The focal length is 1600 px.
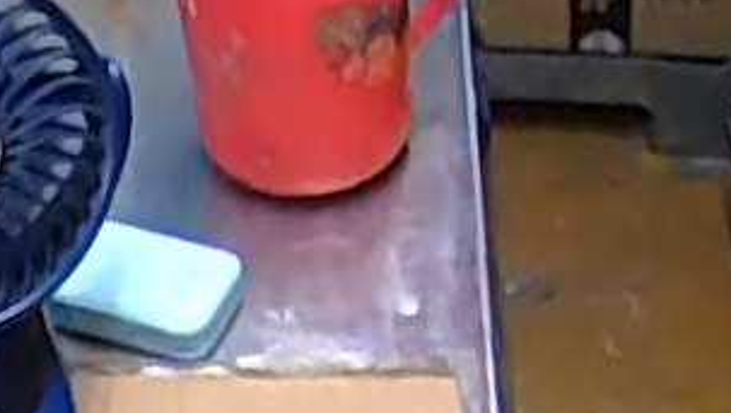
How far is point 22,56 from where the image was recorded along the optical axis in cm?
56.4

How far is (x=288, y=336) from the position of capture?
0.705m

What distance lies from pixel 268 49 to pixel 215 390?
0.149 metres

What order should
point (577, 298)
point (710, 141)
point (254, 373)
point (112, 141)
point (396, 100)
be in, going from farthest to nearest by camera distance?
point (710, 141) > point (577, 298) > point (396, 100) > point (254, 373) > point (112, 141)

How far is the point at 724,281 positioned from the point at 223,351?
1.115 metres

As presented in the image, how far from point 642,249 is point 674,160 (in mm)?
208

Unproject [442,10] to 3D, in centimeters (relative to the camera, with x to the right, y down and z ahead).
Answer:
(3.9, -9.8, 80.5)

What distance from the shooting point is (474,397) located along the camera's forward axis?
68.0cm

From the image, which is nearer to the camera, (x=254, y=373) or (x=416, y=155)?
(x=254, y=373)

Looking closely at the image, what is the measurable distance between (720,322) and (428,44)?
96.3 centimetres

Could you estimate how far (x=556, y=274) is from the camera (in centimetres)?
167.0

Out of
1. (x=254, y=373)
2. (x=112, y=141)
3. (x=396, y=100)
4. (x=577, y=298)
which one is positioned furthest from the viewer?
(x=577, y=298)

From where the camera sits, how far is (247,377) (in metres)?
0.682

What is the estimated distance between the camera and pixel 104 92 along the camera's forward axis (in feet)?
1.908

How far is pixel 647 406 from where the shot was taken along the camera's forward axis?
5.472ft

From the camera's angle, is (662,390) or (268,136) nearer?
(268,136)

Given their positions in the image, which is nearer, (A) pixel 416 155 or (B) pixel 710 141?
(A) pixel 416 155

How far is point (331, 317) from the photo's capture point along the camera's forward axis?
0.719 metres

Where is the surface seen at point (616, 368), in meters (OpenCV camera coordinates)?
(0.256, 0.165, 1.675)

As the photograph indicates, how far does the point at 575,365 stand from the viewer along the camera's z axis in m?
1.668

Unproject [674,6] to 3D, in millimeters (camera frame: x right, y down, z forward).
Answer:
(336, -219, 1771)

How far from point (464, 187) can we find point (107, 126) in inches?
8.88
